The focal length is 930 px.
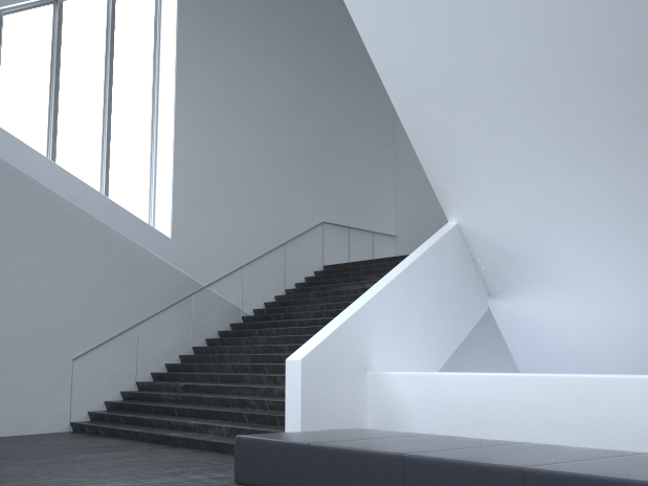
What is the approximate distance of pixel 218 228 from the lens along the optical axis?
2023 centimetres

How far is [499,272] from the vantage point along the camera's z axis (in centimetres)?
1720

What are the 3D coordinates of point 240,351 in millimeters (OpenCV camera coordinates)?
(-1603, 2077, 17950)

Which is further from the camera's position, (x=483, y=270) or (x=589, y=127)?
(x=483, y=270)

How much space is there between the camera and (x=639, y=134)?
11.6m

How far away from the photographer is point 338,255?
23.8 meters

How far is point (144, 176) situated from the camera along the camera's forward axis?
19456 mm

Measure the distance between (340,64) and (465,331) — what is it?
10.2 metres

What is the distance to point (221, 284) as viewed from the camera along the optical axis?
66.2 ft

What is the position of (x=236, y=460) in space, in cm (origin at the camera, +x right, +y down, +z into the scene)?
(-81, 199, 862)

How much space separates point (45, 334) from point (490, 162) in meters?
8.27

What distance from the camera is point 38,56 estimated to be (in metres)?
17.5

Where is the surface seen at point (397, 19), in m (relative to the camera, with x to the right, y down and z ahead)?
(1.05, -3.19, 13.13)

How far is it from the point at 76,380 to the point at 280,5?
414 inches

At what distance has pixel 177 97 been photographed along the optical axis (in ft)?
64.0

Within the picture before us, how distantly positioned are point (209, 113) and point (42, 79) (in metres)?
3.92

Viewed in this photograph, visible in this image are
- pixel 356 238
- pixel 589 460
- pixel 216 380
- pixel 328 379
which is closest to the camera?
pixel 589 460

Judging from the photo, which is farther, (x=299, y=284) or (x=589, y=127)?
(x=299, y=284)

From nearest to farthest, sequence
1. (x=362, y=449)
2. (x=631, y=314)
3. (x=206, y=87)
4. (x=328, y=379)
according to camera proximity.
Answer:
(x=362, y=449), (x=328, y=379), (x=631, y=314), (x=206, y=87)

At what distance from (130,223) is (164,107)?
2854mm

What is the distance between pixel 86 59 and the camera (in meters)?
18.4

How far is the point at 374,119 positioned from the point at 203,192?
727 cm

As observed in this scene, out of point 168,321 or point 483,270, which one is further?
point 168,321
